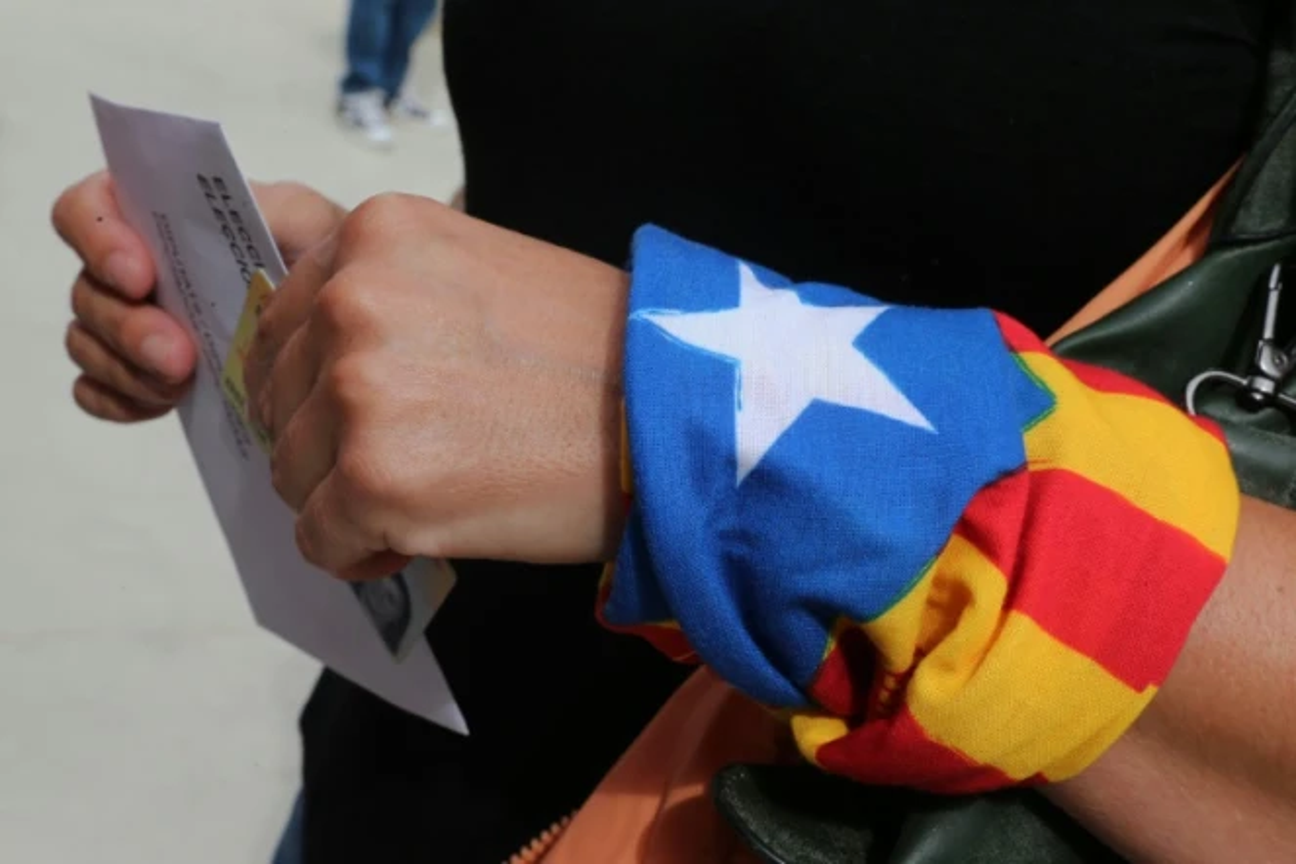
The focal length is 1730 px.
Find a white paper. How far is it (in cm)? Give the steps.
Position in the image: (233, 468)
Edges: (133, 110), (403, 708)
Span in pixels = √((403 − 133)² + (708 − 110)²) = 656 px
True span ≈ 21.4 cm
Distance from the camera = focal length × true span ÷ span in pixels = 1730 × 21.4 ÷ 656 = 56.4 cm
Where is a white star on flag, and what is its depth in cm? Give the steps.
Position in the image: (788, 362)
Edges: (636, 315), (933, 429)
Span in pixels = √((933 − 636)² + (429 − 315)²) = 318 px
True span ≈ 7.6 cm
Distance from the camera = focal length × true span ÷ span in pixels = 1730 × 7.6 ÷ 318 = 41.3 cm
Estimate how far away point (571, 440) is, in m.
0.424
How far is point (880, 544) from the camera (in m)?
0.392
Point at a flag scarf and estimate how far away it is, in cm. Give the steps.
Position in the image: (906, 520)
Edges: (630, 391), (1175, 649)
Span in pixels = √((1175 − 630)² + (649 − 391)²) = 603 px
True span ≈ 14.0 cm
Distance from the camera = focal length × true span ÷ span in pixels = 1730 × 14.0 ÷ 603 = 40.2 cm
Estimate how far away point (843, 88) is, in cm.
53.2
